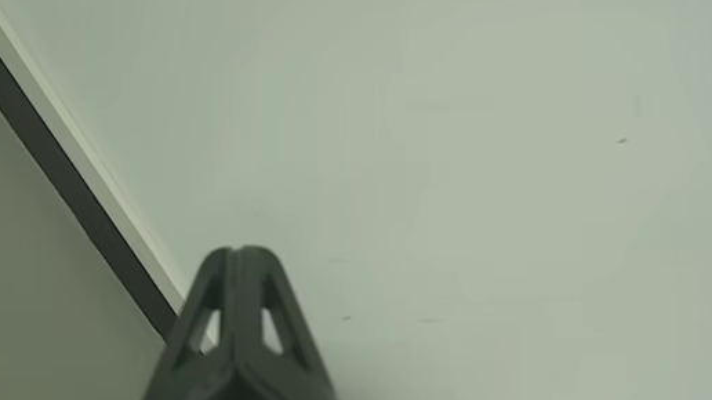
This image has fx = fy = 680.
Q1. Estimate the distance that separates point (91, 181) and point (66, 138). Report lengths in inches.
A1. 2in

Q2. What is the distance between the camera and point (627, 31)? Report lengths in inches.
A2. About 25in.

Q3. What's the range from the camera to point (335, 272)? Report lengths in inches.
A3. The camera is 31in from point (335, 272).

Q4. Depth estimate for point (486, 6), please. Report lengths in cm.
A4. The camera is 63cm from point (486, 6).

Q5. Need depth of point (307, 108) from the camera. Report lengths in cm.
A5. That's 68cm.

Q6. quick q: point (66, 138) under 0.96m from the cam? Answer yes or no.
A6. Yes

